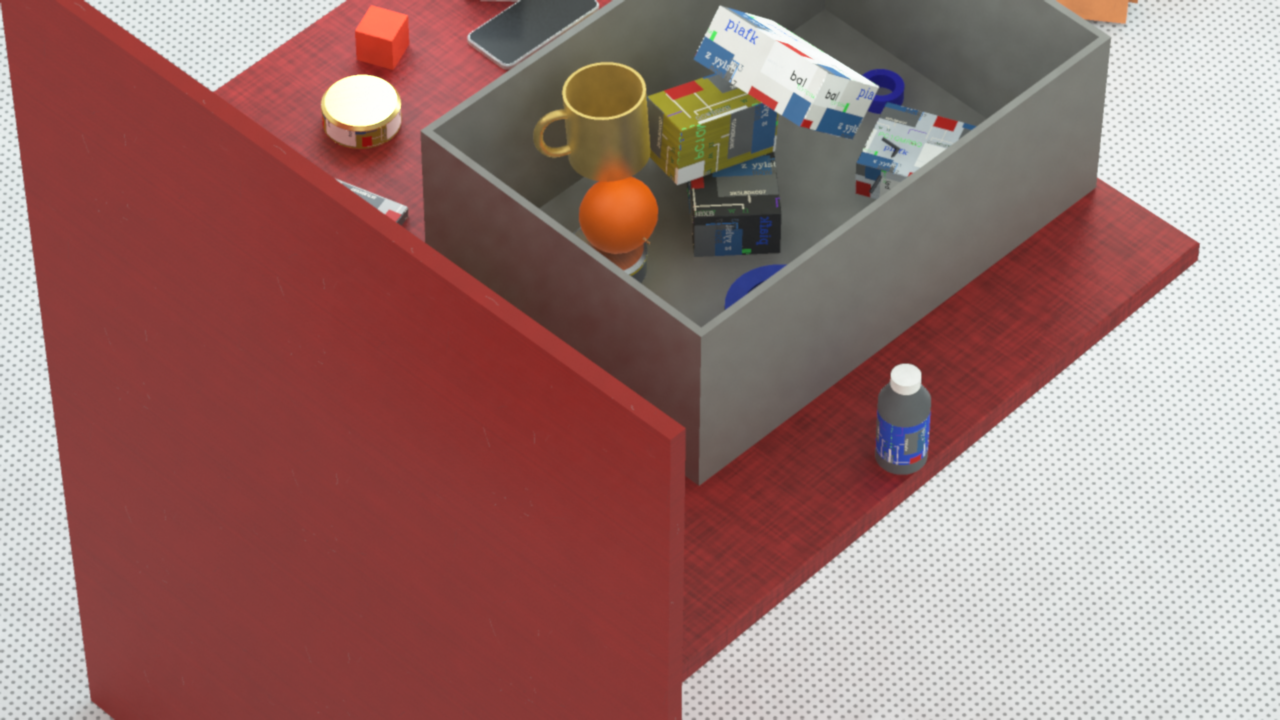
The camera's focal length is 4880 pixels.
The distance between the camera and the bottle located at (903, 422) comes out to 4.85 m.
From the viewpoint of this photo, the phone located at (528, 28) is 5.34 m away.
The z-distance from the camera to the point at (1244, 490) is 6.00 m.
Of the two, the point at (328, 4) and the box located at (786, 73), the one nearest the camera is the box located at (786, 73).
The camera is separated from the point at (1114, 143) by 6.41 m.
